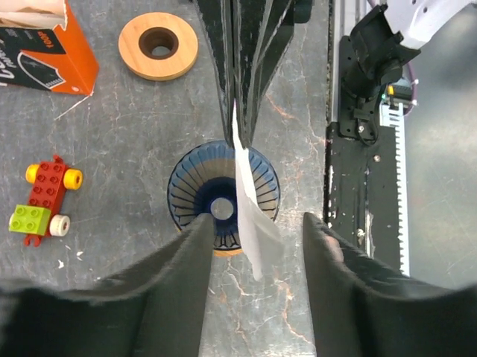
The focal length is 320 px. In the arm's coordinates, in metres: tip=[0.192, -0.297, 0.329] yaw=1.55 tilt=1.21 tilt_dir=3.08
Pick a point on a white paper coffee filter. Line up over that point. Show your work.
White paper coffee filter: at (253, 216)
Going straight down, the gripper lands at: (256, 219)
Gap right in the picture ≈ -0.002 m
Gap up in the picture ≈ 0.001 m
Picture right, in the arm's axes = (cos(yaw), sin(yaw)) = (cos(1.55), sin(1.55)) = (0.021, 1.000)
Picture up, in the arm's axes = (-sin(yaw), cos(yaw)) = (-1.000, 0.021)
Move = gap right · picture right + gap up · picture up = -0.002 · (0.021, 1.000) + 0.001 · (-1.000, 0.021) = (-0.001, -0.002) m
New position = tip + move = (0.192, -0.297) + (-0.001, -0.002) = (0.191, -0.299) m
Length of the move = √((-0.001)² + (-0.002)²) = 0.002 m
Already lined up (within 0.02 m)? 0.002 < 0.02, so yes
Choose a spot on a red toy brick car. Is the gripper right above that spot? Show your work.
Red toy brick car: at (44, 197)
Going straight down, the gripper lands at: (256, 219)
Gap right in the picture ≈ -0.249 m
Gap up in the picture ≈ 0.080 m
Picture right, in the arm's axes = (cos(yaw), sin(yaw)) = (cos(1.55), sin(1.55)) = (0.021, 1.000)
Picture up, in the arm's axes = (-sin(yaw), cos(yaw)) = (-1.000, 0.021)
Move = gap right · picture right + gap up · picture up = -0.249 · (0.021, 1.000) + 0.080 · (-1.000, 0.021) = (-0.085, -0.247) m
New position = tip + move = (0.192, -0.297) + (-0.085, -0.247) = (0.107, -0.544) m
Length of the move = √((-0.085)² + (-0.247)²) = 0.261 m
Lined up (within 0.02 m)? 0.261 ≥ 0.02, so no
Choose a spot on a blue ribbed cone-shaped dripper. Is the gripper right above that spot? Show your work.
Blue ribbed cone-shaped dripper: at (197, 186)
Going straight down, the gripper lands at: (256, 219)
Gap right in the picture ≈ -0.043 m
Gap up in the picture ≈ 0.061 m
Picture right, in the arm's axes = (cos(yaw), sin(yaw)) = (cos(1.55), sin(1.55)) = (0.021, 1.000)
Picture up, in the arm's axes = (-sin(yaw), cos(yaw)) = (-1.000, 0.021)
Move = gap right · picture right + gap up · picture up = -0.043 · (0.021, 1.000) + 0.061 · (-1.000, 0.021) = (-0.062, -0.042) m
New position = tip + move = (0.192, -0.297) + (-0.062, -0.042) = (0.130, -0.339) m
Length of the move = √((-0.062)² + (-0.042)²) = 0.075 m
Lined up (within 0.02 m)? 0.075 ≥ 0.02, so no
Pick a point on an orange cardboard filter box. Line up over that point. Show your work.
Orange cardboard filter box: at (21, 48)
Going straight down, the gripper lands at: (256, 219)
Gap right in the picture ≈ -0.269 m
Gap up in the picture ≈ 0.247 m
Picture right, in the arm's axes = (cos(yaw), sin(yaw)) = (cos(1.55), sin(1.55)) = (0.021, 1.000)
Picture up, in the arm's axes = (-sin(yaw), cos(yaw)) = (-1.000, 0.021)
Move = gap right · picture right + gap up · picture up = -0.269 · (0.021, 1.000) + 0.247 · (-1.000, 0.021) = (-0.253, -0.264) m
New position = tip + move = (0.192, -0.297) + (-0.253, -0.264) = (-0.061, -0.561) m
Length of the move = √((-0.253)² + (-0.264)²) = 0.366 m
Already lined up (within 0.02 m)? 0.366 ≥ 0.02, so no
